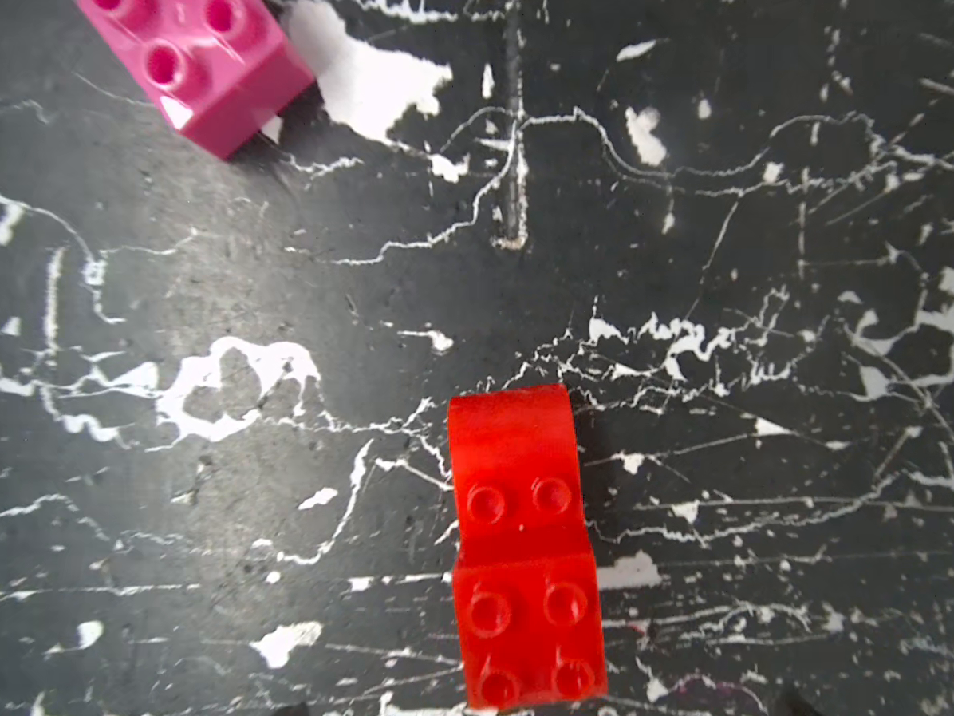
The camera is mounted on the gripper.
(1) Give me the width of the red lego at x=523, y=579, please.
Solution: 3.0 centimeters
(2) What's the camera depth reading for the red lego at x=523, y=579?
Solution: 12.0 centimeters
